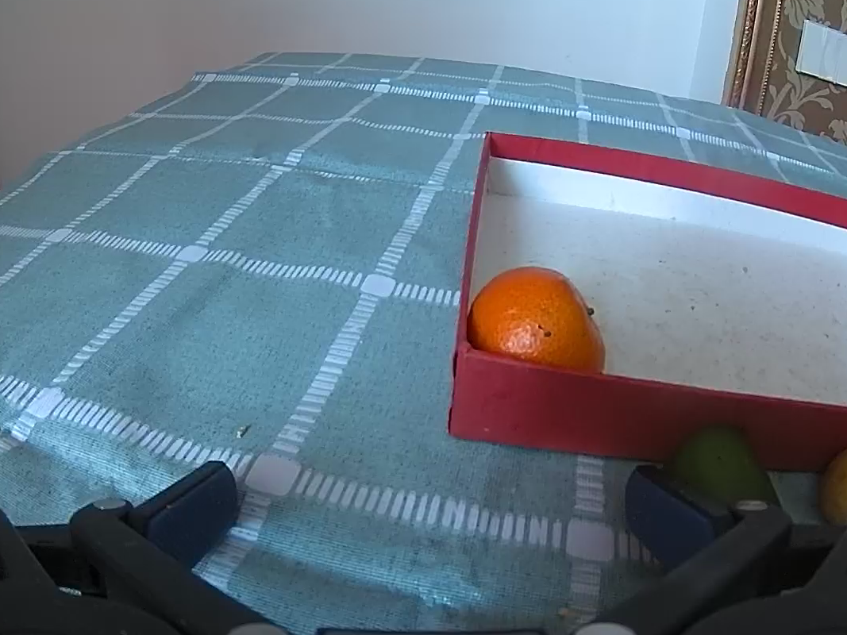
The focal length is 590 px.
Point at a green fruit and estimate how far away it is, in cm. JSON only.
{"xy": [714, 462], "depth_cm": 13.4}
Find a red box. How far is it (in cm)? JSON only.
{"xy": [780, 265], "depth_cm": 27.5}
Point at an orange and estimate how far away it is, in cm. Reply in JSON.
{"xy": [529, 315], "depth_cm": 15.9}
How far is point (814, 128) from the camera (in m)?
0.79
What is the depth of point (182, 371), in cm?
18.9
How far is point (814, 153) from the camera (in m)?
0.50
